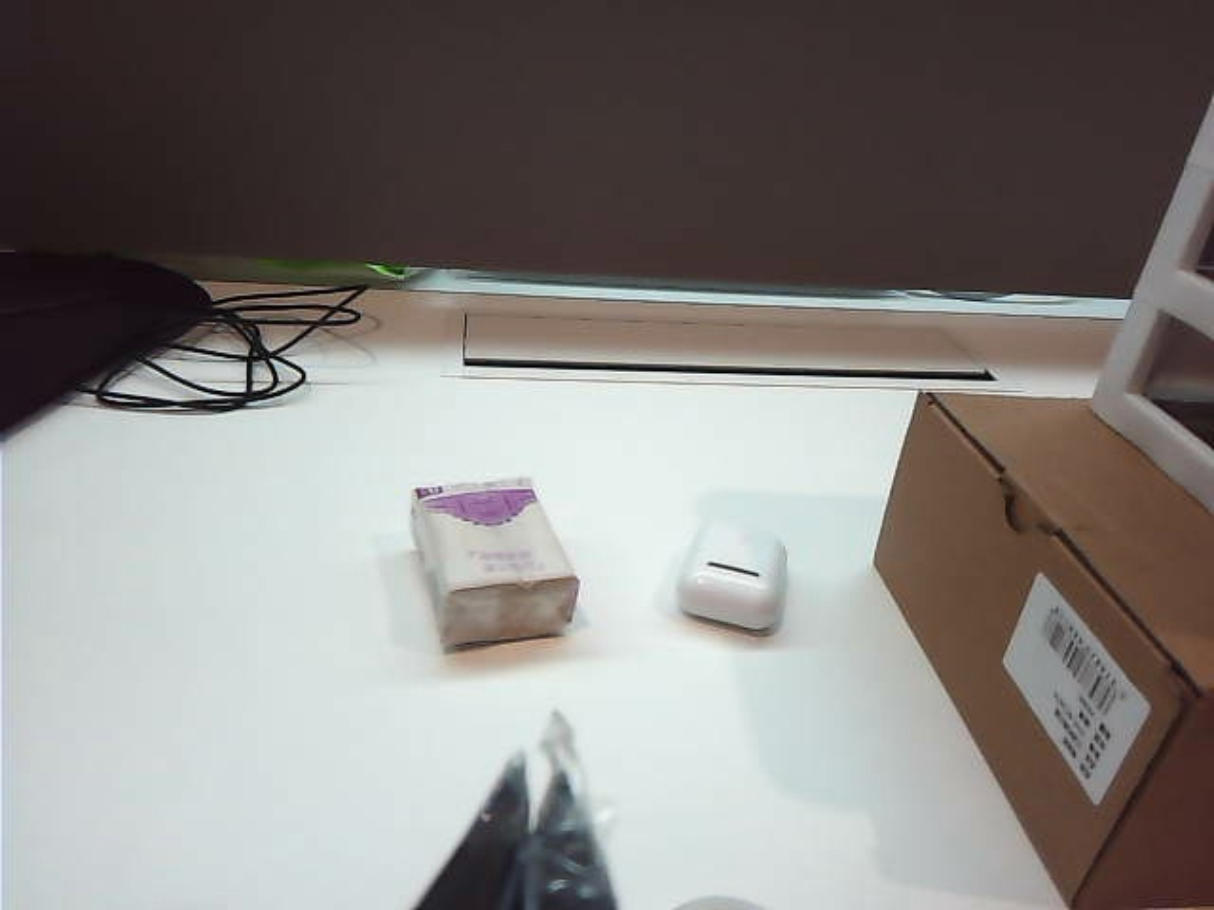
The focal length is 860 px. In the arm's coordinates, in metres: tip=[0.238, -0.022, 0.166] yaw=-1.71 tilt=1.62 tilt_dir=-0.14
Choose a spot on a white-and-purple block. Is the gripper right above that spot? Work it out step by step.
White-and-purple block: at (490, 558)
Spot straight below the gripper: below the picture
Gap right in the picture ~ -0.035 m
Gap up in the picture ~ 0.206 m
Picture right, in the arm's axes = (cos(yaw), sin(yaw)) = (cos(-1.71), sin(-1.71)) = (-0.139, -0.990)
Picture up, in the arm's axes = (-sin(yaw), cos(yaw)) = (0.990, -0.139)
Move = gap right * picture right + gap up * picture up = -0.035 * (-0.139, -0.990) + 0.206 * (0.990, -0.139) = (0.209, 0.006) m
Goal = tip + move = (0.238, -0.022) + (0.209, 0.006) = (0.447, -0.016) m
Length of the move = sqrt(0.209**2 + 0.006**2) = 0.209 m
Lined up (within 0.02 m)? 0.209 >= 0.02, so no
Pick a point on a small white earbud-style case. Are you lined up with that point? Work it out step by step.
Small white earbud-style case: at (735, 575)
Spot straight below the gripper: below the picture
Gap right in the picture ~ 0.061 m
Gap up in the picture ~ 0.216 m
Picture right, in the arm's axes = (cos(yaw), sin(yaw)) = (cos(-1.71), sin(-1.71)) = (-0.139, -0.990)
Picture up, in the arm's axes = (-sin(yaw), cos(yaw)) = (0.990, -0.139)
Move = gap right * picture right + gap up * picture up = 0.061 * (-0.139, -0.990) + 0.216 * (0.990, -0.139) = (0.205, -0.090) m
Goal = tip + move = (0.238, -0.022) + (0.205, -0.090) = (0.443, -0.112) m
Length of the move = sqrt(0.205**2 + (-0.090)**2) = 0.224 m
Lined up (within 0.02 m)? 0.224 >= 0.02, so no
